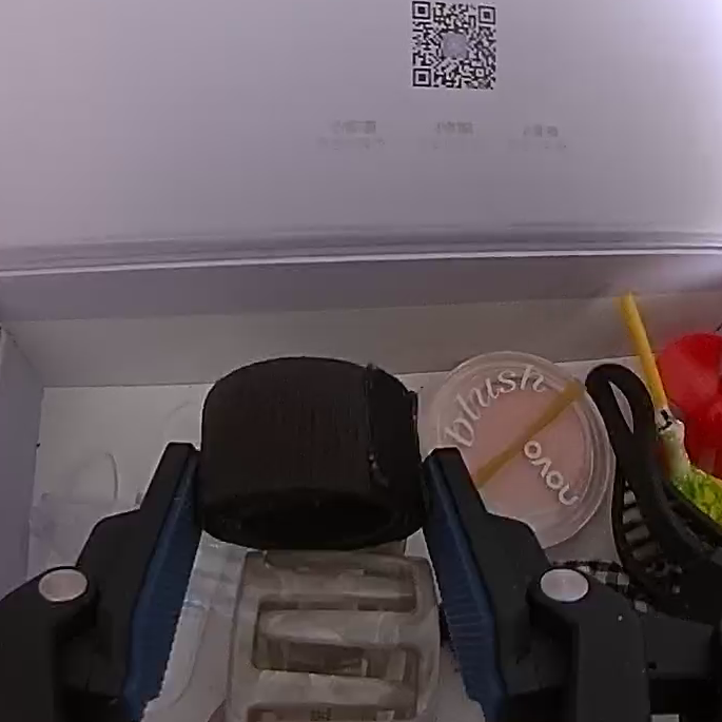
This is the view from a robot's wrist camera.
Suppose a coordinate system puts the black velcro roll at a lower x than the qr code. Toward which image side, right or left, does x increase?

right

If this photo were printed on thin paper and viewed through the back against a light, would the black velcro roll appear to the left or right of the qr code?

right

